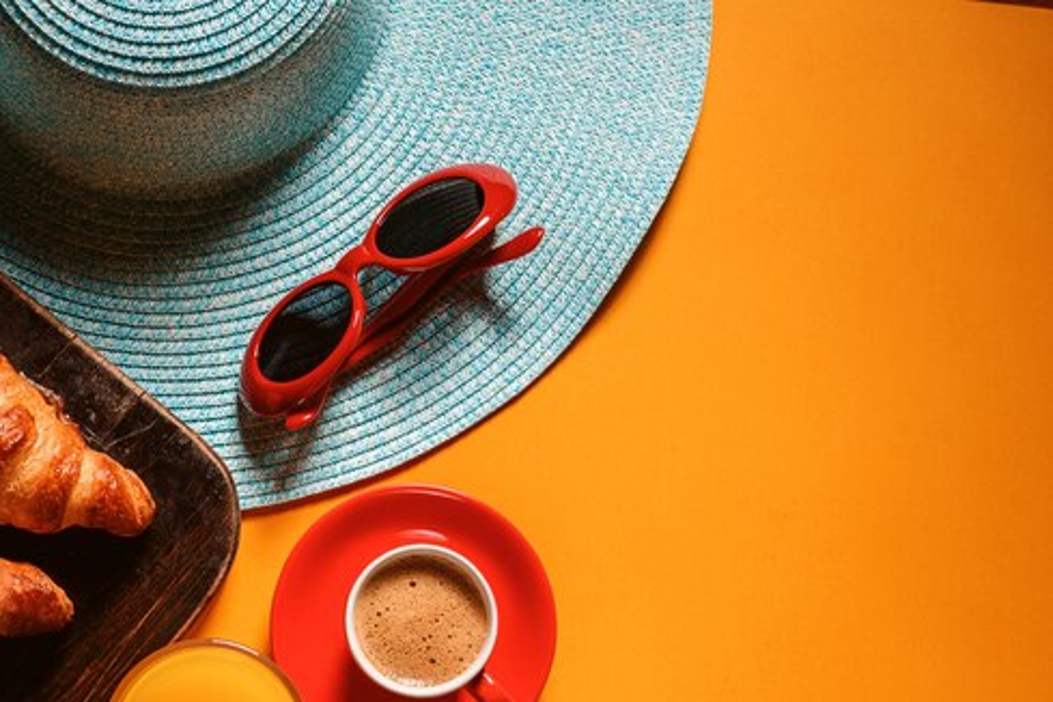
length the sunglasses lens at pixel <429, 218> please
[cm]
approx. 4.9 cm

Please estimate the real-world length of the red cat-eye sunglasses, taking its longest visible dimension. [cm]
approx. 14.5 cm

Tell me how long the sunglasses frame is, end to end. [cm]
approx. 14.5 cm

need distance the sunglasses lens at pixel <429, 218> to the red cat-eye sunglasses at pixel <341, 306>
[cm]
approx. 5.3 cm

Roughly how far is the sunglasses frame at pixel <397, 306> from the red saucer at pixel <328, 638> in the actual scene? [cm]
approx. 14.2 cm

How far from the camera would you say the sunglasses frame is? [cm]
approx. 89.7 cm

